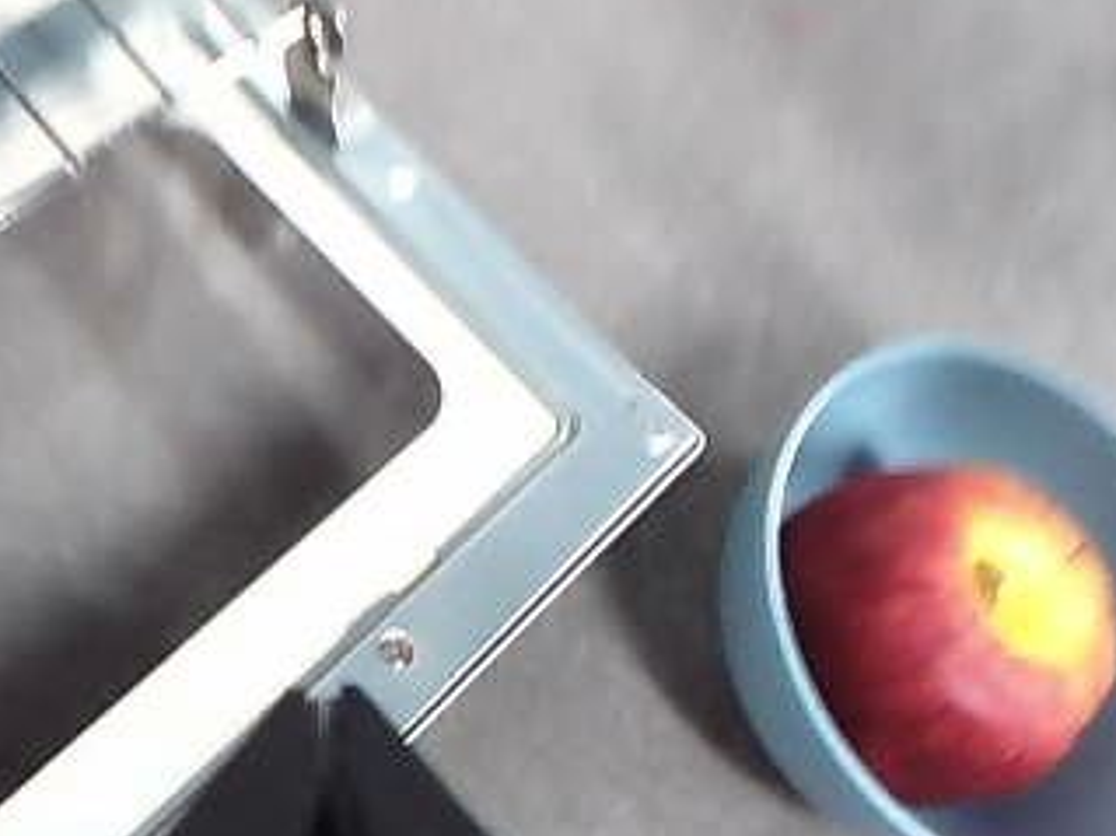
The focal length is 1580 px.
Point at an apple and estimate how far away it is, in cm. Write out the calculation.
Position in the image: (949, 592)
Edge pixels: (917, 468), (1004, 793)
Span in pixels = √((1004 − 917)² + (793 − 468)²) = 336 px
True span ≈ 7.0 cm
Depth = focal length × true span / span in pixels = 1580 × 7.0 / 336 = 32.9 cm
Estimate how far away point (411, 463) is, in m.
0.338
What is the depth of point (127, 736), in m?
0.294
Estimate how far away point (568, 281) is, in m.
0.417
